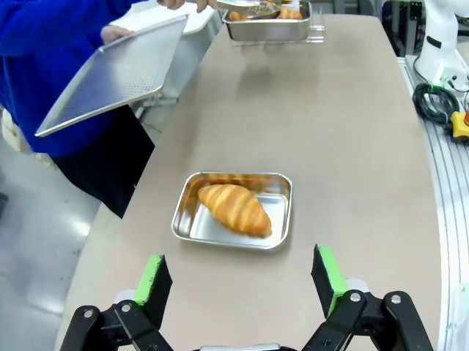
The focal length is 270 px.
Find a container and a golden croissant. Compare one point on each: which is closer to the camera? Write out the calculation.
Container: pixel (274, 29), depth ≈ 47.2 cm
Golden croissant: pixel (230, 202), depth ≈ 42.4 cm
Compare the depths: 42.4 < 47.2
Closer: golden croissant
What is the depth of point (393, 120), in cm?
48.7
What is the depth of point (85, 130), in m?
0.56
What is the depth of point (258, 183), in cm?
45.0
